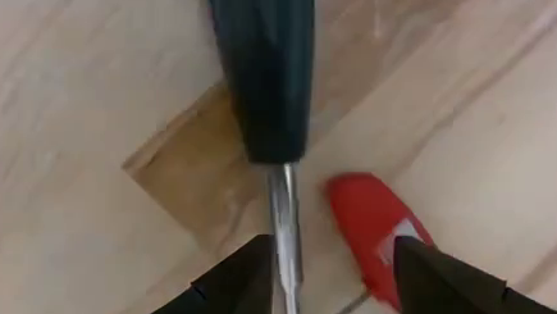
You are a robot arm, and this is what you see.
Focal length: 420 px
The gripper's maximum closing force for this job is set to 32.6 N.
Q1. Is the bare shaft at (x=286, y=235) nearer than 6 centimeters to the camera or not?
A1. No

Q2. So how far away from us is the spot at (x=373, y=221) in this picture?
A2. About 13.0 centimeters

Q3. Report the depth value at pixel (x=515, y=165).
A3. About 16.3 centimeters

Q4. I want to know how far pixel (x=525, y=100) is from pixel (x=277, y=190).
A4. About 10.6 centimeters

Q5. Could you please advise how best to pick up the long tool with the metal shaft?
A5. Grip it firmly by its thick handle and keep the tip pointed away from people.

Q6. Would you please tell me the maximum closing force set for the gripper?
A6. The maximum closing force is set to 32.6 N.

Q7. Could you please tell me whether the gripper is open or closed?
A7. The gripper looks open, with a gap between its two dark fingers.

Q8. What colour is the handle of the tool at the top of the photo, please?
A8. Black or very dark

